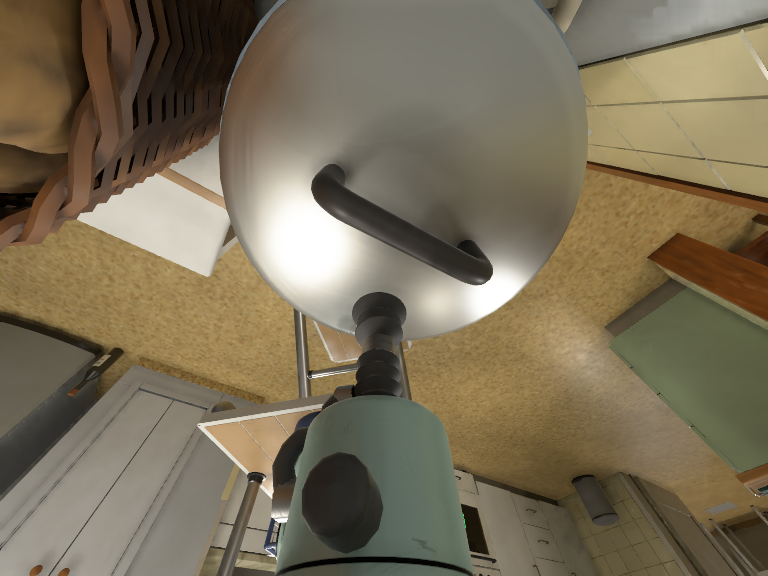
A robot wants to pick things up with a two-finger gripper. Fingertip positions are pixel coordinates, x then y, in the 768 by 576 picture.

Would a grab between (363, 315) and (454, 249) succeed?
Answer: No

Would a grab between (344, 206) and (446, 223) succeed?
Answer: No

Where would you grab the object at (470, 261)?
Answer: [[386, 247], [422, 186]]

